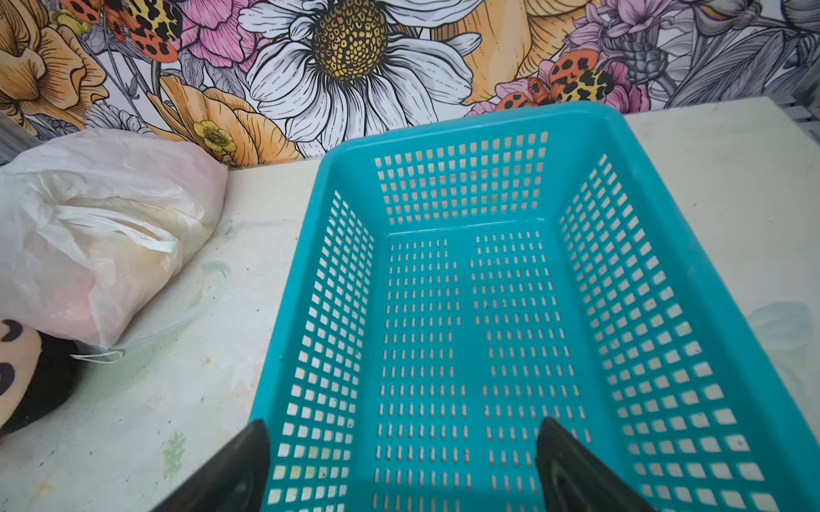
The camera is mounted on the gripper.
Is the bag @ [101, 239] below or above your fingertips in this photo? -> above
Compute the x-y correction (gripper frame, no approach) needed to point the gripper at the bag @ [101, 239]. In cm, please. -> left 34 cm; down 3 cm
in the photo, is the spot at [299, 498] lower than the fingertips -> yes
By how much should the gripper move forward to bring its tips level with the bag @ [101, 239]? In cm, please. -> 23 cm
